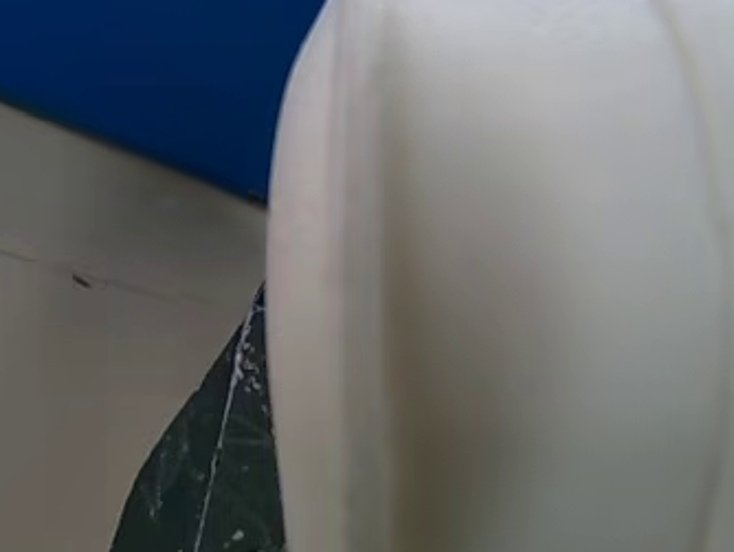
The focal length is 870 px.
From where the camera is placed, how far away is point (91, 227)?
0.920ft

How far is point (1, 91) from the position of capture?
273 millimetres

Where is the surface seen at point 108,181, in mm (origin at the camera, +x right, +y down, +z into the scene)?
(-90, -33, 305)

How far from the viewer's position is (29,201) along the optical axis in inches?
10.64

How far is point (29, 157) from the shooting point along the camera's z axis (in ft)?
0.932

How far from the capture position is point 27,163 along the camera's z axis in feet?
0.927

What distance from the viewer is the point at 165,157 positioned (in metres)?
0.308

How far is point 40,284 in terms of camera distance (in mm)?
249

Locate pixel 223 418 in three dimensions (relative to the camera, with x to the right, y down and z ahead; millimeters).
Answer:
(-11, 11, 71)

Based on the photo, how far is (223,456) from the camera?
2.69 inches

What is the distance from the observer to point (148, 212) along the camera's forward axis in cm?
30.6

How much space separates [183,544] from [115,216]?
9.55 inches

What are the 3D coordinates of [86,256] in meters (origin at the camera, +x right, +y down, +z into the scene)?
(-0.086, -0.006, 0.270)
